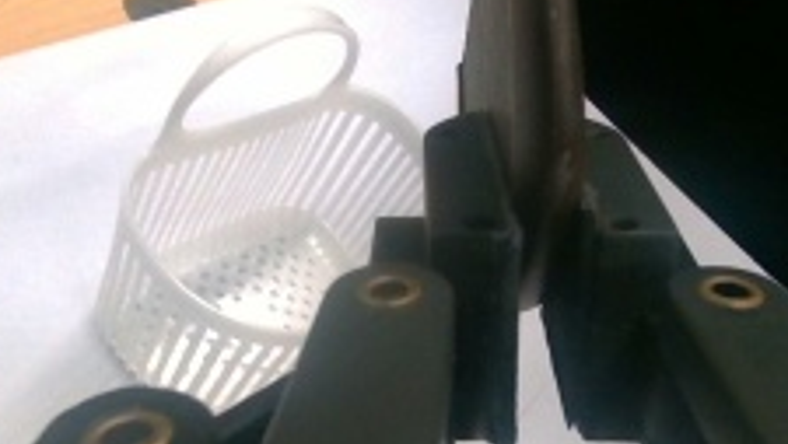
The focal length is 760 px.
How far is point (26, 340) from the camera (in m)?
0.294
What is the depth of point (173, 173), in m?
0.278
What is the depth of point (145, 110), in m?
0.383
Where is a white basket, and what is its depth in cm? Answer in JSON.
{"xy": [257, 201], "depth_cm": 35.7}
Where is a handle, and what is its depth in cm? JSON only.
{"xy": [288, 22], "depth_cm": 25.4}
